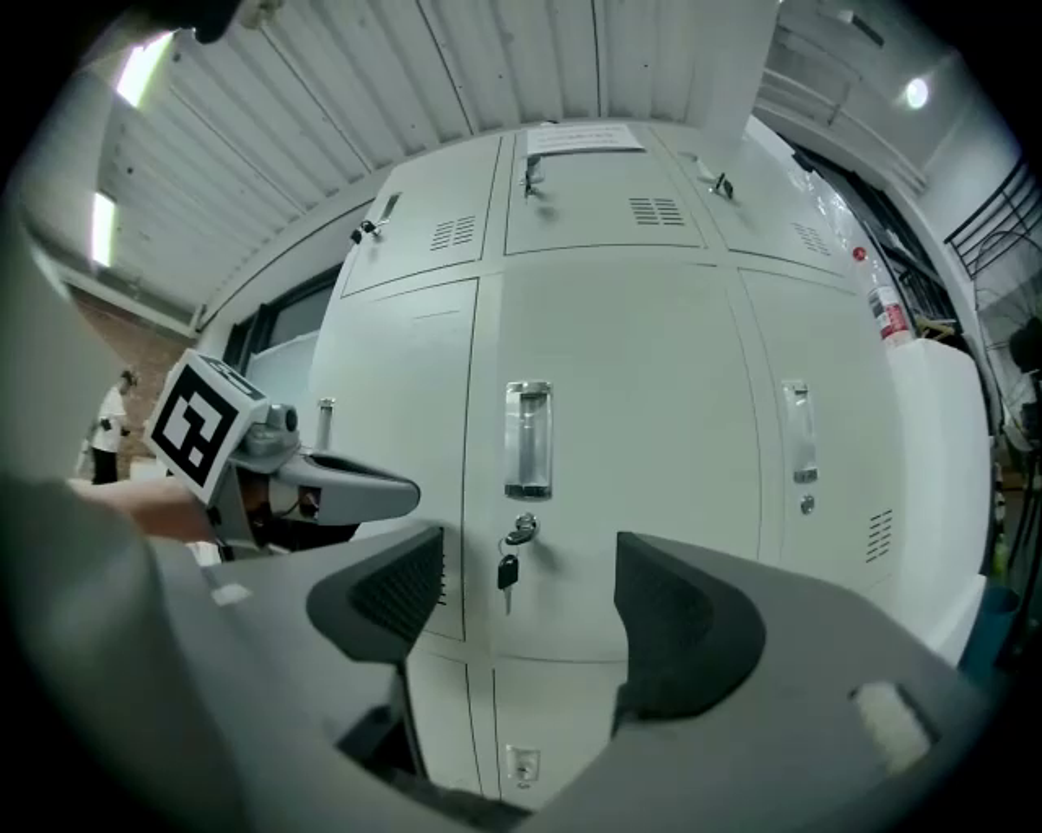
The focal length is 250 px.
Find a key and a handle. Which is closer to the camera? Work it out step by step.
Key: pixel (508, 570), depth ≈ 16.8 cm
Handle: pixel (526, 438), depth ≈ 22.9 cm
Comparison: 16.8 < 22.9
Closer to the camera: key
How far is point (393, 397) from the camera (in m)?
0.27
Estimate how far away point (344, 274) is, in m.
0.35
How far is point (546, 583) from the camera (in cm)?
20.0
